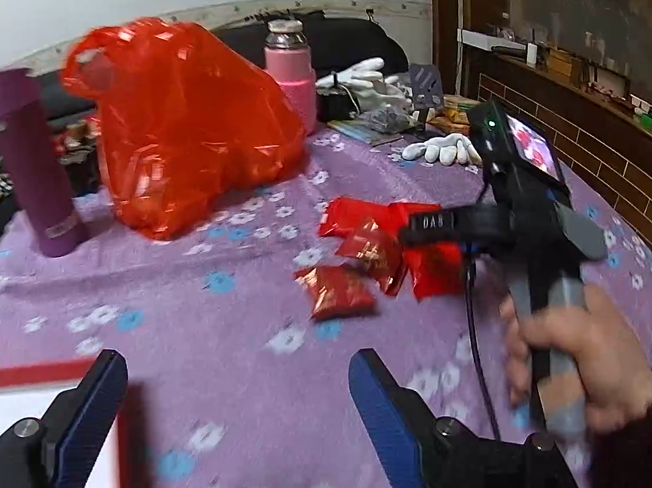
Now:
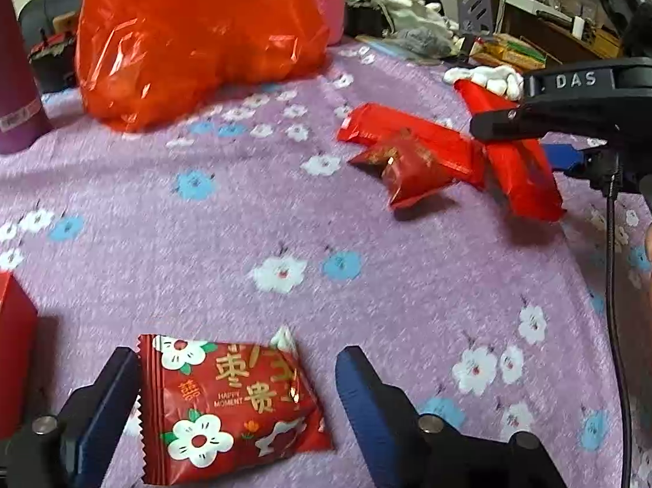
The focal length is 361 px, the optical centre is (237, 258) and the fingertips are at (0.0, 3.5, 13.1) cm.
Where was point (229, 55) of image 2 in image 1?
[229, 166]
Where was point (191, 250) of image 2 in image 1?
[228, 329]
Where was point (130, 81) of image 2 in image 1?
[157, 199]
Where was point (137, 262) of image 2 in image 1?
[191, 340]
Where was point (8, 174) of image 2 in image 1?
[72, 278]
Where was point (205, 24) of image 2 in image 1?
[209, 145]
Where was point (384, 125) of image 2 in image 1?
[353, 217]
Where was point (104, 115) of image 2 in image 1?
[135, 224]
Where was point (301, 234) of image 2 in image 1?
[299, 311]
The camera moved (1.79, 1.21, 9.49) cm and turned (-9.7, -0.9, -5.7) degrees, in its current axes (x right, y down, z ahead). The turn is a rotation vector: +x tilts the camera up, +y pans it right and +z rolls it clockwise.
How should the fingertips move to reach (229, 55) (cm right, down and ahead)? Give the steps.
Match in image 1: (229, 166)
Lens distortion: too large to triangulate
Estimated depth ≈ 28.5 cm
Right of the camera ≈ -0.7 cm
Down from the camera ≈ -18.2 cm
From the fingertips = (right, down, depth) - fingertips = (-0.7, -18.2, 28.5) - (0.0, 3.5, 13.1) = (-0.7, -21.7, 15.4) cm
Between the fingers? no
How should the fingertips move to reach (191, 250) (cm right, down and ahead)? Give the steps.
Match in image 1: (228, 329)
Lens distortion: small
Corrected for the turn = (228, 329) rotated by (9.7, 0.9, 5.7) degrees = (230, 266)
Shift in x = 230 - 191 = 39 px
Pixels from centre = 230 - 237 = -7 px
Depth = (focal length * move right - pixels from centre * move ahead) / shift = (361 * 1.79 - (-7) * 9.49) / 39 = (646.19 - (-66.43)) / 39 = 712.62 / 39 = 18.3 cm
Right of the camera = (x - centre x) * depth / focal length = (191 - 237) * 18.3 / 361 = -2.3 cm
Down from the camera = (y - centre y) * depth / focal length = (250 - 258) * 18.3 / 361 = -0.4 cm
From the fingertips = (right, down, depth) - fingertips = (-2.3, -0.4, 18.3) - (0.0, 3.5, 13.1) = (-2.3, -3.9, 5.2) cm
Between the fingers? no
